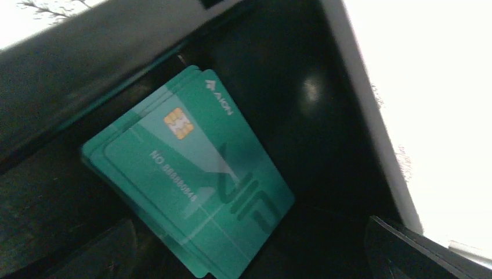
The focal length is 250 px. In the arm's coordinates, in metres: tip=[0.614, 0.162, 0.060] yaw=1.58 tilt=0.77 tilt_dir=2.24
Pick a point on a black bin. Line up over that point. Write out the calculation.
Black bin: pixel (325, 116)
Going straight down, the gripper lands at: (223, 217)
Error right in the image ≈ 0.015 m
Error up in the image ≈ 0.042 m
Image right, in the arm's axes = (cos(yaw), sin(yaw)) = (cos(1.58), sin(1.58)) = (-0.009, 1.000)
Image up, in the arm's axes = (-sin(yaw), cos(yaw)) = (-1.000, -0.009)
Move = error right × image right + error up × image up = 0.015 × (-0.009, 1.000) + 0.042 × (-1.000, -0.009) = (-0.042, 0.015) m
Goal = tip + move = (0.614, 0.162) + (-0.042, 0.015) = (0.572, 0.177) m
Length of the move = √((-0.042)² + 0.015²) = 0.045 m
Already lined up (within 0.02 m)? 0.045 ≥ 0.02, so no
